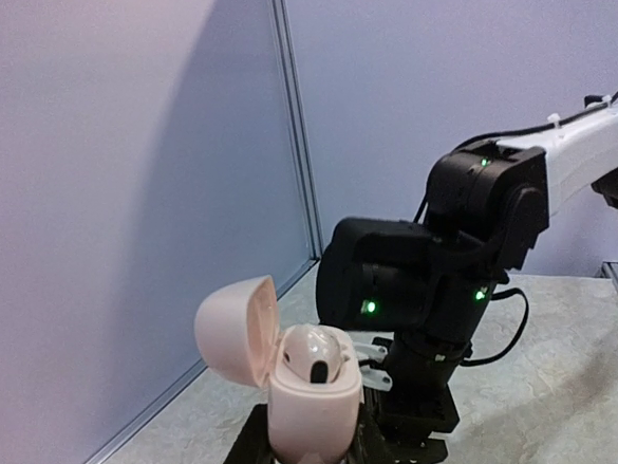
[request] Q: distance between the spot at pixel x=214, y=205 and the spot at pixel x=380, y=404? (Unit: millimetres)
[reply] It's about 487mm.
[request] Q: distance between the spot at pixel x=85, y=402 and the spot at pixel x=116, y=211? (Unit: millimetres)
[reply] It's about 276mm.
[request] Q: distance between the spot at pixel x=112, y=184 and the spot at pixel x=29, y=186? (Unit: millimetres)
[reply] It's about 127mm.
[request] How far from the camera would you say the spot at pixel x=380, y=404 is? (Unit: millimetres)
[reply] 246mm, roughly.
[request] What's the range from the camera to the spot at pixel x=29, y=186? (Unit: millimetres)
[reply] Somewhere near 337mm.
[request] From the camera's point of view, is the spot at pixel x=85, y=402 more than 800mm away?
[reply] No.
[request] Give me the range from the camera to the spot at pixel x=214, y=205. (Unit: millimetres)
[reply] Roughly 639mm.
